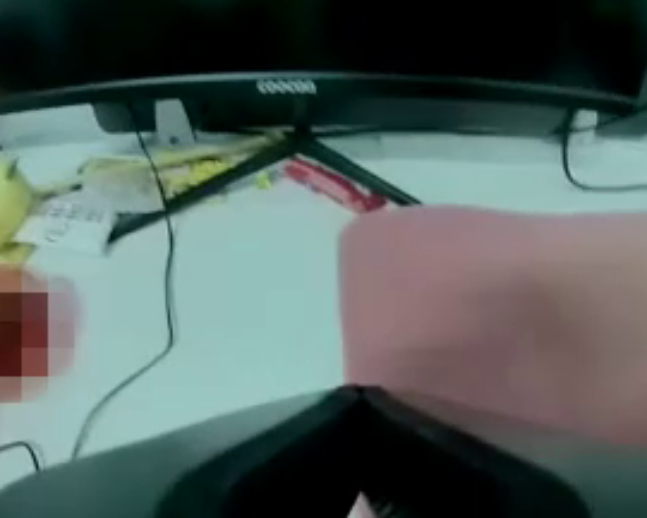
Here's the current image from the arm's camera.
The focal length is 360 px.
**Camera-to-surface at [396, 169] range?**
about 0.377 m

**distance camera the surface at [564, 142]**
about 0.415 m

**Could you tell me how far apart the surface at [396, 169] and the surface at [25, 80] really are?**
about 0.373 m

**Work out how far the surface at [365, 344] is from the camera's viewpoint.**
about 0.223 m

**From where this photo was taken, how far away is the surface at [25, 80]?**
about 0.247 m

